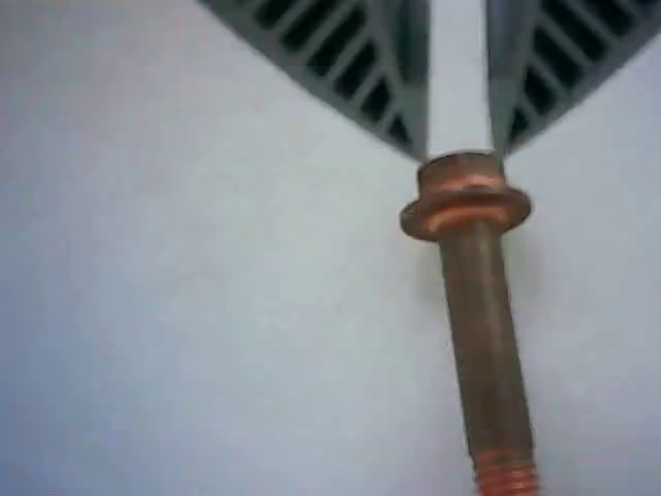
Input: How far away from the viewer does point [515, 255] sit? Use millimetres.
Output: The camera is 180 mm from point [515, 255].
Input: How much distance separates the camera from point [638, 132]? Use millimetres.
Output: About 162 mm.
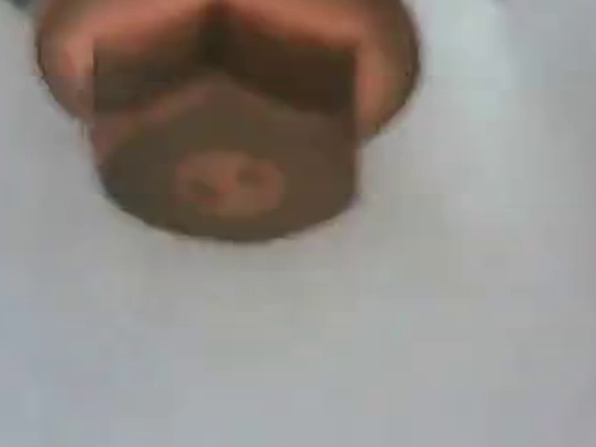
Input: How far away from the viewer does point [62, 269] sit? Use millimetres.
Output: The camera is 129 mm from point [62, 269].
Input: How much distance separates the camera from point [565, 116]? Use millimetres.
Output: About 121 mm.
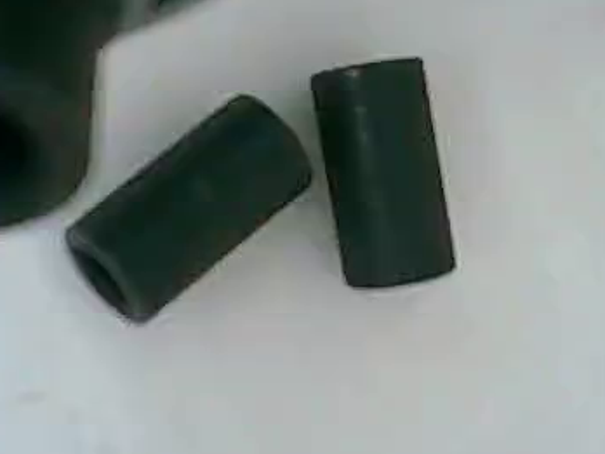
Input: How far away from the viewer does point [472, 369] sit? Use millimetres.
Output: The camera is 251 mm from point [472, 369].
Input: How much distance separates the camera from point [153, 348]? Use millimetres.
Output: About 278 mm.
